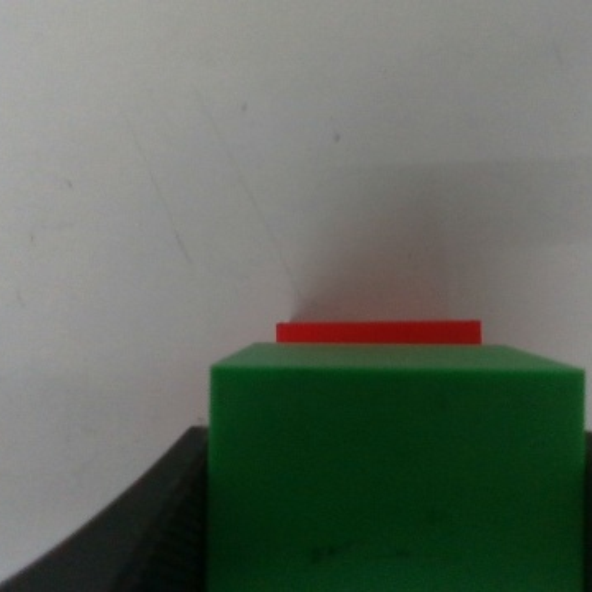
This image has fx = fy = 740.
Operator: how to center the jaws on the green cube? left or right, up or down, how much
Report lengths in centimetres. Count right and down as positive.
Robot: [0.1, -1.8]
